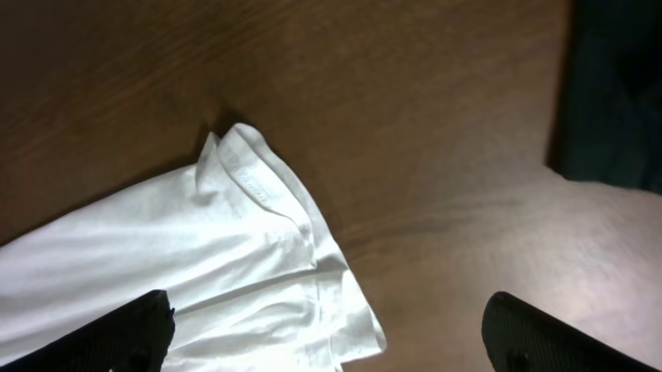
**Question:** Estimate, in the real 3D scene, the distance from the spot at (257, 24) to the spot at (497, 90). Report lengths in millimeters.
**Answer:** 161 mm.

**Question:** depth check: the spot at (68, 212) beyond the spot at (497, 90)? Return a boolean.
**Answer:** True

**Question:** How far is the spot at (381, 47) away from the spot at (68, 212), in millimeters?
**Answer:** 279 mm.

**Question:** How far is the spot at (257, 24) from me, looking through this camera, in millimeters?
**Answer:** 222 mm.

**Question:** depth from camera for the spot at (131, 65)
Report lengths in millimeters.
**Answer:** 239 mm.

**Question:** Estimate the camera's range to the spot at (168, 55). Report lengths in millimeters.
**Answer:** 234 mm.

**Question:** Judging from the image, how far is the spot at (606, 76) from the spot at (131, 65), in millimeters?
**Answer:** 310 mm.

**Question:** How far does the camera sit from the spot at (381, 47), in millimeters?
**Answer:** 215 mm.

